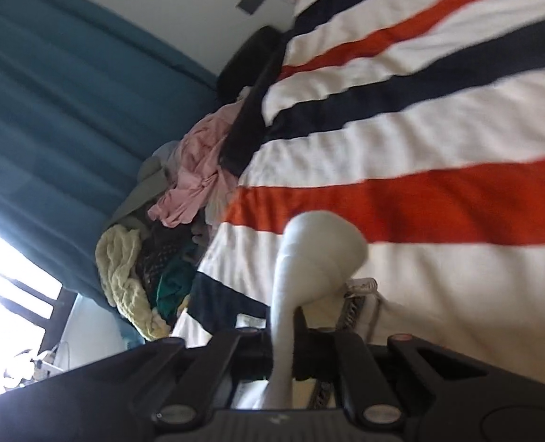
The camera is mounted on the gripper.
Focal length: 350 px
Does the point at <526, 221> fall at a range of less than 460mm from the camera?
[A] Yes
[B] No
A
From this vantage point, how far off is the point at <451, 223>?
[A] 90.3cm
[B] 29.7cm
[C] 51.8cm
B
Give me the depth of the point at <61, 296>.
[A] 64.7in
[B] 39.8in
A
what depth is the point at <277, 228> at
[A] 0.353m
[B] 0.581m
B
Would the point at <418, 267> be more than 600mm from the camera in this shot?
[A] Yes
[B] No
B
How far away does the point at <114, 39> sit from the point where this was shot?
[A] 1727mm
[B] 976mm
A
